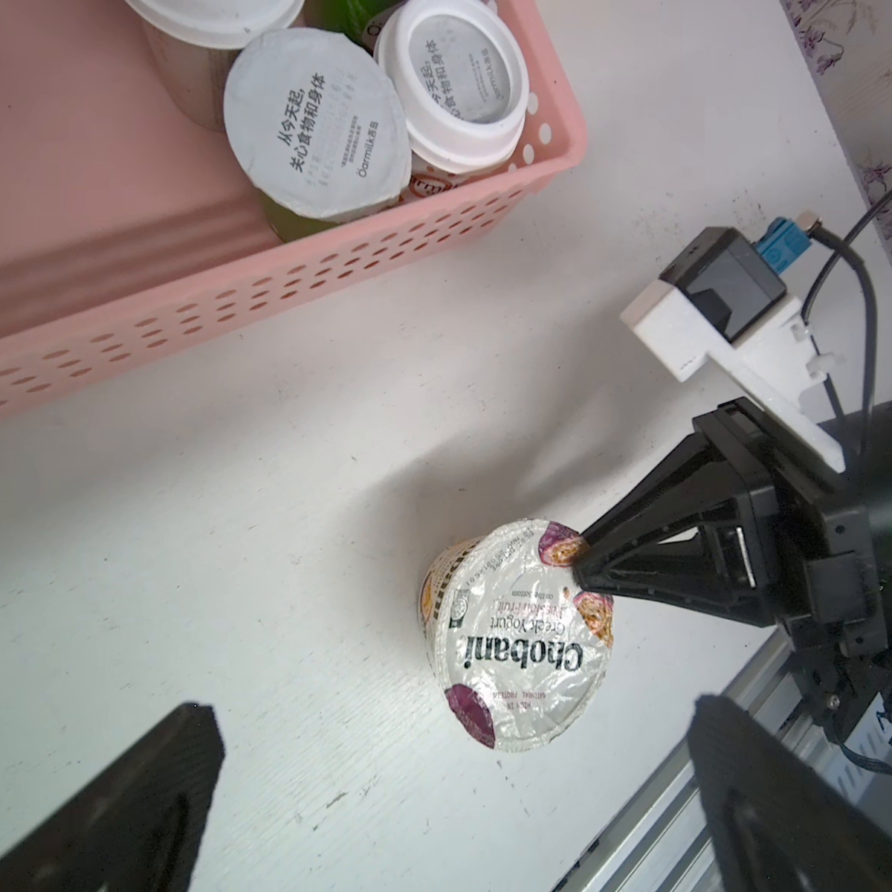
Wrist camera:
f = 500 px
1.4 inches of clearance, enough for the Chobani cup at <519, 633>?
A. No
B. Yes
Answer: A
Tell me the distance from the viewpoint to the pink basket at <8, 233>.
A. 8.4 inches
B. 5.7 inches
Answer: A
